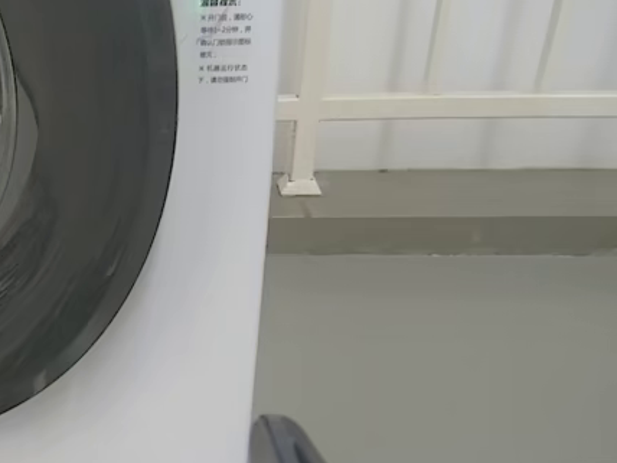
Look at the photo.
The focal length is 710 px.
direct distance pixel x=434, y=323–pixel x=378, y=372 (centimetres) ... 16.5
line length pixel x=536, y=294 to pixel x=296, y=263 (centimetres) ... 35.9
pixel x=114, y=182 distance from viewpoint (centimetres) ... 38.9
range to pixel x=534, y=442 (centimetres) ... 85.8
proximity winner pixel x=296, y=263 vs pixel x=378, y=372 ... pixel x=378, y=372
